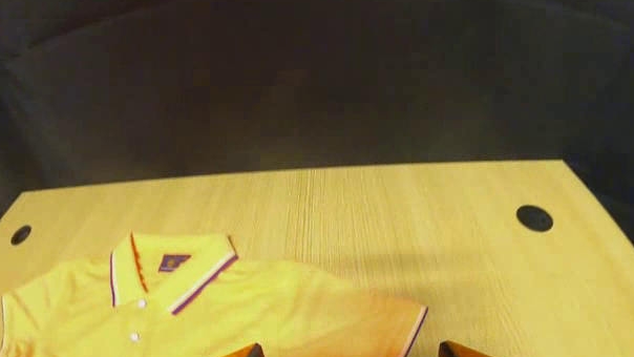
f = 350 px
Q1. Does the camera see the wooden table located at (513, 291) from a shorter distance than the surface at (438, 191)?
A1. Yes

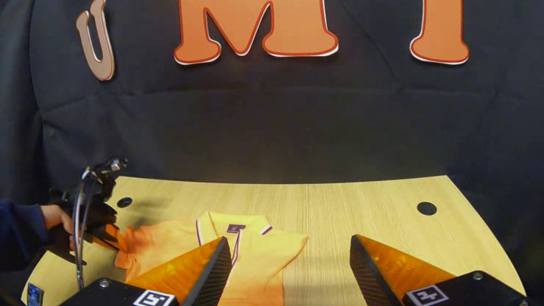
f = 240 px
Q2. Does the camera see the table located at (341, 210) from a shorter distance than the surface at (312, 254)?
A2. No

